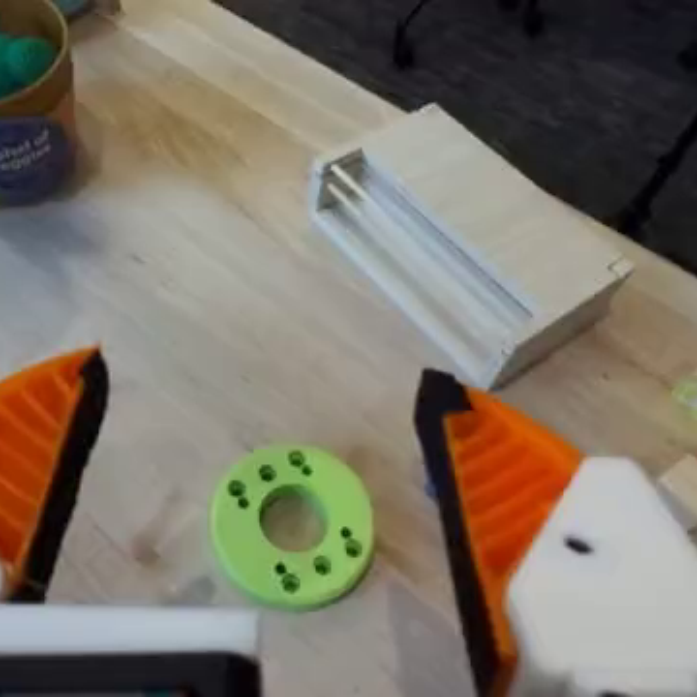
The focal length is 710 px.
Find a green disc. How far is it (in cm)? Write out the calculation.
Pixel: (291, 579)
Edge pixels: (210, 527), (372, 527)
Span in the image = 372 - 210 = 162 px
Real span ≈ 8.6 cm
Distance = focal length × real span / span in the image = 710 × 8.6 / 162 = 37.7 cm
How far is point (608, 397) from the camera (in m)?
0.446
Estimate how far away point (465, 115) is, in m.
1.910
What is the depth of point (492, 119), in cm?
190.4
